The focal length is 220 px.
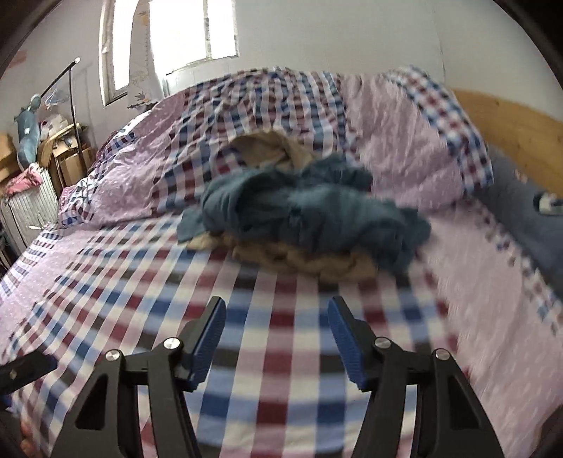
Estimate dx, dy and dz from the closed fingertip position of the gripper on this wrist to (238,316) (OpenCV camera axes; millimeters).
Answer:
(-43, 39, 89)

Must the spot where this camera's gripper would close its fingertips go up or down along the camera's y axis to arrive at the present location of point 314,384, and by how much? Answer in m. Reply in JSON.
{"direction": "down", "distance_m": 0.084}

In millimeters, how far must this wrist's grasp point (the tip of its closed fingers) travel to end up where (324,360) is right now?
92

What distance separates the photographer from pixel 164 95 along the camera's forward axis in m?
0.832

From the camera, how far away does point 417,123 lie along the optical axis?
1.281 feet

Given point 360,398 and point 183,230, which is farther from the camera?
point 183,230

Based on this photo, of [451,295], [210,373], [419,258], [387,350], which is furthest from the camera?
[419,258]

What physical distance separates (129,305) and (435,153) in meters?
0.628

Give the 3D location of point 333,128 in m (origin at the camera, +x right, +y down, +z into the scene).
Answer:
(0.147, -0.312, 0.506)

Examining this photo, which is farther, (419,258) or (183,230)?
(183,230)

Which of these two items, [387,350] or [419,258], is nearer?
[387,350]

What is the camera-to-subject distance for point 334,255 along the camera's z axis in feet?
0.801

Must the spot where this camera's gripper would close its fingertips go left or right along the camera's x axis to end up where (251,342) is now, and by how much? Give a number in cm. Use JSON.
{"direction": "left", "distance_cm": 2.6}

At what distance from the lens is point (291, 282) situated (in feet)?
0.845

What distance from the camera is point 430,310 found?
0.199 metres

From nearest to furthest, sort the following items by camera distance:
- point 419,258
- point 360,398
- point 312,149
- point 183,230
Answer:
point 360,398
point 419,258
point 183,230
point 312,149

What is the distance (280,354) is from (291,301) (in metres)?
0.066

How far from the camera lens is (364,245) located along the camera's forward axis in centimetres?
22.9

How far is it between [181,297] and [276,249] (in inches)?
5.16

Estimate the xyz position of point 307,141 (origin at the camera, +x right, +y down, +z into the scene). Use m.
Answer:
(0.072, -0.253, 0.483)

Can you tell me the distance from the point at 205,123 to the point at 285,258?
50.0 cm

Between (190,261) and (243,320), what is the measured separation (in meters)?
0.131

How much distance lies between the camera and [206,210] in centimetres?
27.1

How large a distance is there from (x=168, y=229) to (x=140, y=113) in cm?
93.0

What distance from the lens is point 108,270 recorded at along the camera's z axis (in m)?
0.296

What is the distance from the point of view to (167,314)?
22.2 centimetres

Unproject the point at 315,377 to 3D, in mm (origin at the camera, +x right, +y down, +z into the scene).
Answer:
(32, 116, 162)
